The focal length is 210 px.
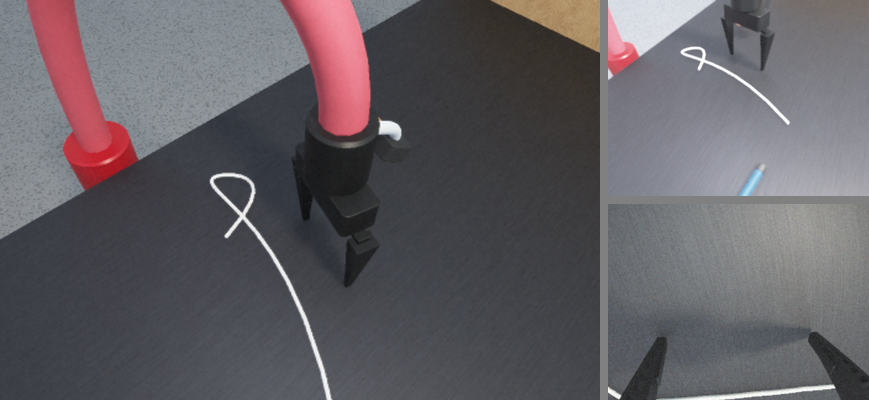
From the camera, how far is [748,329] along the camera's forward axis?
137 millimetres

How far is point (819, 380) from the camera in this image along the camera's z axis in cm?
18.4

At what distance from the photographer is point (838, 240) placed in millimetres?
121

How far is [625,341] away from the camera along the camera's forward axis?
0.403 feet

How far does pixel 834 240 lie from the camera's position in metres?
0.12

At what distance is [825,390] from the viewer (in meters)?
0.20
